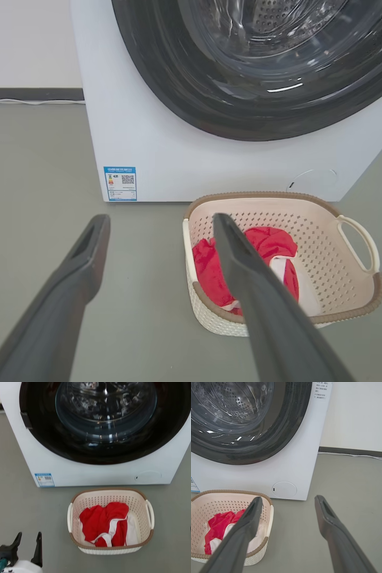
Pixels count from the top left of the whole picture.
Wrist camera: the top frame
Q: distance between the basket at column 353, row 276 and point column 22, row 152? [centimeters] About 88.6cm
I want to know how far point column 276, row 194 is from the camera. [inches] About 20.4in
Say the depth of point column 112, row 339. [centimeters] About 44.4cm
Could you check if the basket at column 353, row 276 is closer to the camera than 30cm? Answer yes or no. No
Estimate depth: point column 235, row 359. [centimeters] About 44.6cm
